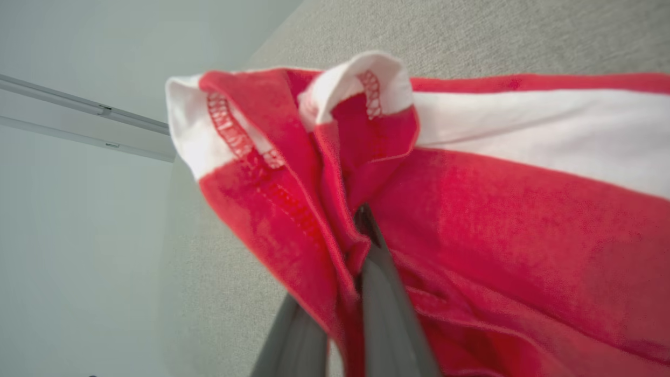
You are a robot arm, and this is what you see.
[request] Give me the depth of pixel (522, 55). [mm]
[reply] 119 millimeters
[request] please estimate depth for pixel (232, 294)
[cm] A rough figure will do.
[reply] 29 centimeters
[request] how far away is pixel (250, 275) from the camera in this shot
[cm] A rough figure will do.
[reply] 26 centimeters
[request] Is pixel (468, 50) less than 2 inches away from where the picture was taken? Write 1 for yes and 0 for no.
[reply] 0
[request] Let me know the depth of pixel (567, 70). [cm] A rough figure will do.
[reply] 11 centimeters
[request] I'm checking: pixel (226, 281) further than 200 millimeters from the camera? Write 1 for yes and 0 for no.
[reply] 1
